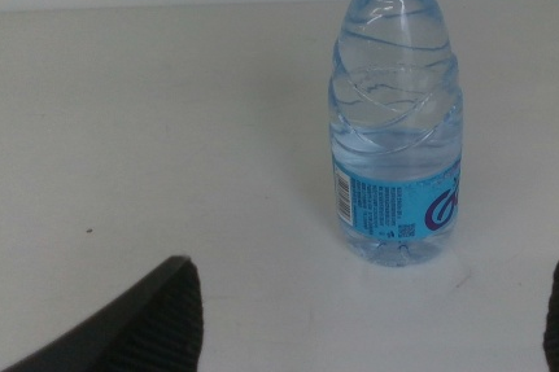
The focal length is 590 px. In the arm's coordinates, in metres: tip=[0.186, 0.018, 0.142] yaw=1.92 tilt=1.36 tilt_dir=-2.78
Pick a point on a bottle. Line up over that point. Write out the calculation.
Bottle: pixel (394, 95)
Spot straight below the gripper: below the image
Offset right in the image ~ 0.013 m
Offset up in the image ~ 0.137 m
Image right, in the arm's axes = (cos(yaw), sin(yaw)) = (cos(1.92), sin(1.92)) = (-0.342, 0.940)
Image up, in the arm's axes = (-sin(yaw), cos(yaw)) = (-0.940, -0.342)
Move = offset right * image right + offset up * image up = 0.013 * (-0.342, 0.940) + 0.137 * (-0.940, -0.342) = (-0.133, -0.035) m
New position = tip + move = (0.186, 0.018) + (-0.133, -0.035) = (0.053, -0.017) m
Length of the move = sqrt((-0.133)**2 + (-0.035)**2) = 0.138 m
Lined up to begin with (within 0.02 m)? 0.138 >= 0.02, so no
